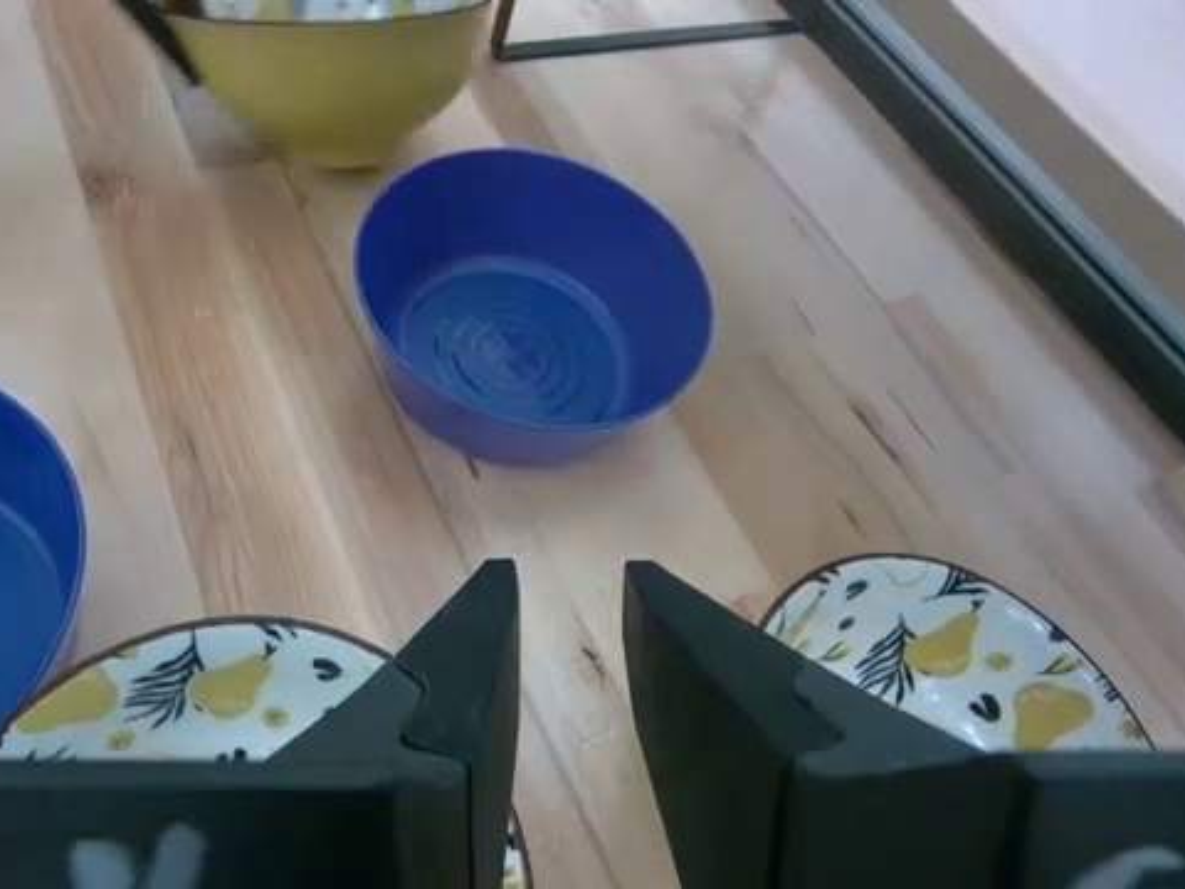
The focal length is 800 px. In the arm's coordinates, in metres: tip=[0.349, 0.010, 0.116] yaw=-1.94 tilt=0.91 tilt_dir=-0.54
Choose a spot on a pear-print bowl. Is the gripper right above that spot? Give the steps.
Pear-print bowl: pixel (899, 621)
Going straight down, the gripper lands at: (437, 749)
Gap right in the image: about 0.127 m
Gap up in the image: about 0.034 m
Image right, in the arm's axes = (cos(yaw), sin(yaw)) = (cos(-1.94), sin(-1.94)) = (-0.361, -0.933)
Image up, in the arm's axes = (-sin(yaw), cos(yaw)) = (0.933, -0.361)
Move = gap right * image right + gap up * image up = 0.127 * (-0.361, -0.933) + 0.034 * (0.933, -0.361) = (-0.014, -0.131) m
Target = tip + move = (0.349, 0.010) + (-0.014, -0.131) = (0.335, -0.121) m
Length of the move = sqrt((-0.014)^2 + (-0.131)^2) = 0.132 m
Lined up (within 0.02 m)? 0.132 >= 0.02, so no
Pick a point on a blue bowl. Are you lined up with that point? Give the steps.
Blue bowl: pixel (532, 280)
Going straight down, the gripper lands at: (437, 749)
Gap right in the image: about 0.030 m
Gap up in the image: about 0.174 m
Image right, in the arm's axes = (cos(yaw), sin(yaw)) = (cos(-1.94), sin(-1.94)) = (-0.361, -0.933)
Image up, in the arm's axes = (-sin(yaw), cos(yaw)) = (0.933, -0.361)
Move = gap right * image right + gap up * image up = 0.030 * (-0.361, -0.933) + 0.174 * (0.933, -0.361) = (0.152, -0.091) m
Target = tip + move = (0.349, 0.010) + (0.152, -0.091) = (0.501, -0.081) m
Length of the move = sqrt(0.152^2 + (-0.091)^2) = 0.177 m
Lined up (within 0.02 m)? 0.177 >= 0.02, so no
